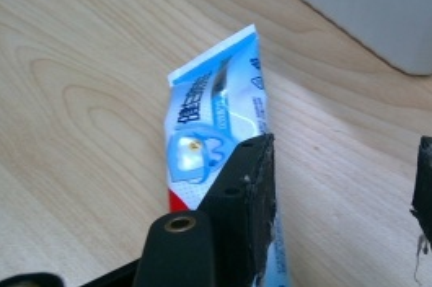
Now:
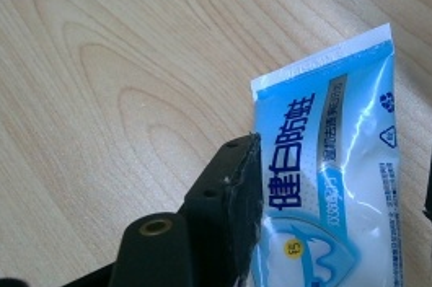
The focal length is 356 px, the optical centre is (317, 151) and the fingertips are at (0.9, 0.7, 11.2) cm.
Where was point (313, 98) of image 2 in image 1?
[210, 72]
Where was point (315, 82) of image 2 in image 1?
[211, 65]
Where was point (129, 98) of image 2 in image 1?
[72, 92]
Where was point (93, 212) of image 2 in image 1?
[40, 170]
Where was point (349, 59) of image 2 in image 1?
[232, 47]
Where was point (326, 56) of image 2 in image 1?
[218, 48]
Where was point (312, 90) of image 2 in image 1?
[209, 70]
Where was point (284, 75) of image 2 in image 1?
[191, 66]
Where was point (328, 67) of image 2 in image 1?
[219, 55]
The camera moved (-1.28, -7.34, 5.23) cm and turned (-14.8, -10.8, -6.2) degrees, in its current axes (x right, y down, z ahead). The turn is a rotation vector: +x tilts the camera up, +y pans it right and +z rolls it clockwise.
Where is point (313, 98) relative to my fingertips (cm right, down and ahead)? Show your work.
Same point in image 1: (210, 72)
Lens distortion: small
Without the rotation = (210, 72) rotated by (14.8, 10.8, 6.2) degrees = (288, -36)
Shift in y = -36 - 98 = -134 px
Pixels from centre = -36 - 151 = -187 px
Depth = (focal length * move down - pixels from centre * move ahead) / shift = (356 * (-7.34) - (-187) * 5.23) / (-134) = (-2613.04 - (-978.01)) / (-134) = -1635.03 / (-134) = 12.2 cm
Right of the camera = (x - centre x) * depth / focal length = (313 - 317) * 12.2 / 356 = -0.1 cm
Down from the camera = (y - centre y) * depth / focal length = (98 - 151) * 12.2 / 356 = -1.8 cm
Offset = (right, down, depth) - fingertips = (-0.1, -1.8, 12.2) - (0.9, 0.7, 11.2) = (-1.0, -2.5, 1.0) cm
Would closing now pinch that exact spot? no
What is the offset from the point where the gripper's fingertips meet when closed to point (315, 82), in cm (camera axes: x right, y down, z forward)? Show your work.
Same point in image 1: (211, 65)
Lens distortion: small
Without the rotation = (211, 65) rotated by (14.8, 10.8, 6.2) degrees = (290, -44)
Shift in y = -44 - 82 = -126 px
Pixels from centre = -44 - 151 = -195 px
Depth = (focal length * move down - pixels from centre * move ahead) / shift = (356 * (-7.34) - (-195) * 5.23) / (-126) = (-2613.04 - (-1019.85)) / (-126) = -1593.19 / (-126) = 12.6 cm
Right of the camera = (x - centre x) * depth / focal length = (315 - 317) * 12.6 / 356 = -0.1 cm
Down from the camera = (y - centre y) * depth / focal length = (82 - 151) * 12.6 / 356 = -2.4 cm
Offset = (right, down, depth) - fingertips = (-0.1, -2.4, 12.6) - (0.9, 0.7, 11.2) = (-1.0, -3.1, 1.4) cm
Would closing now pinch that exact spot? no
